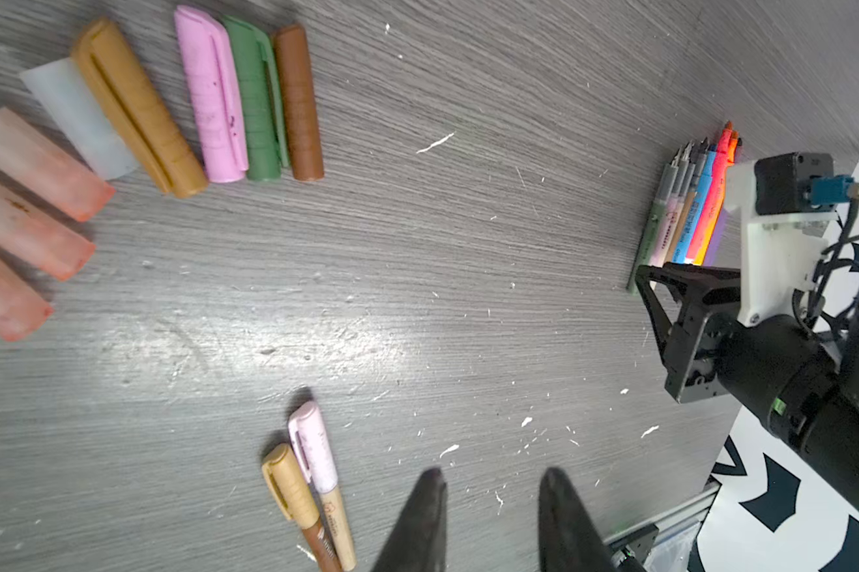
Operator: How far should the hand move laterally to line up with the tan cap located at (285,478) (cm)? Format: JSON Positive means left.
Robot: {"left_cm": 10.9}
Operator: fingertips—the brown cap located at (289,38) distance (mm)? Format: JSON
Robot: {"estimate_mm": 166}
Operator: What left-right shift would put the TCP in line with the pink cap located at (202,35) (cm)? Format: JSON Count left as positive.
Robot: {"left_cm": 10.0}
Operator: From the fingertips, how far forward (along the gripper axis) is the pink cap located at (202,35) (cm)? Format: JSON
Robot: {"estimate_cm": 10.8}
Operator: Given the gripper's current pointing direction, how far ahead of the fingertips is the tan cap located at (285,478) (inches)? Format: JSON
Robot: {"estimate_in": 3.8}
